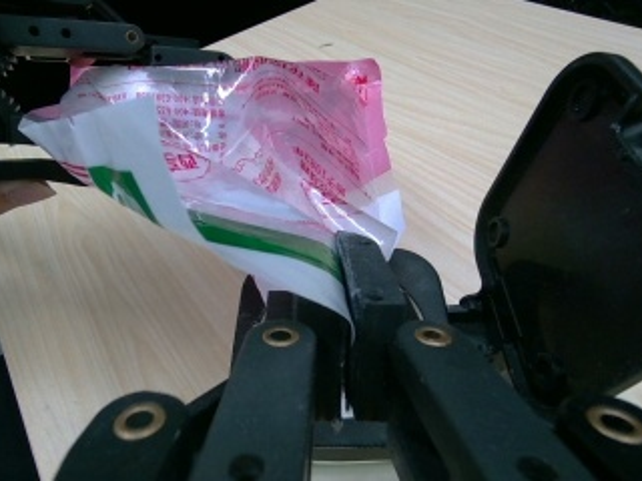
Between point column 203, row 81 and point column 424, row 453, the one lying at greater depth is point column 203, row 81.
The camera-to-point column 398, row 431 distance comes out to seven centimetres.
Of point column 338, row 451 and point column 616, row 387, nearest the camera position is point column 616, row 387.
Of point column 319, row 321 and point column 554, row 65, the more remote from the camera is point column 554, row 65.
